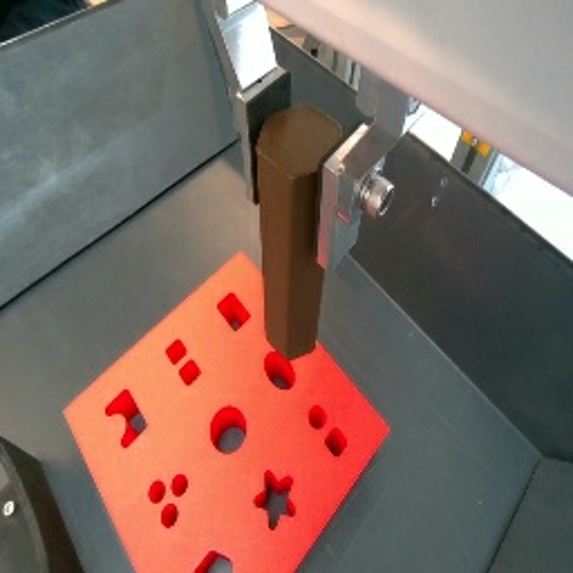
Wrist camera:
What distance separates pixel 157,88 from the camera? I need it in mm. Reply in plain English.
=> 517 mm, roughly.
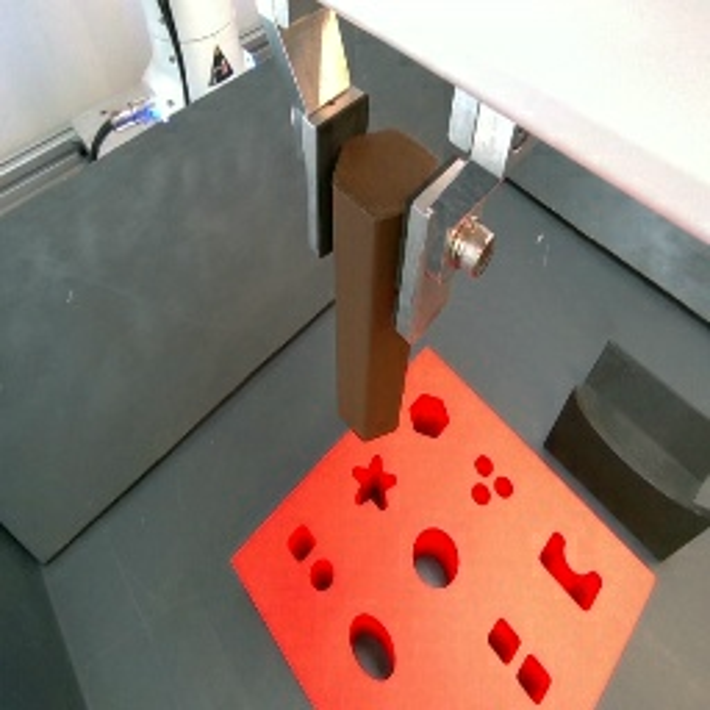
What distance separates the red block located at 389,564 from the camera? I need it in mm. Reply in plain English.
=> 329 mm, roughly.
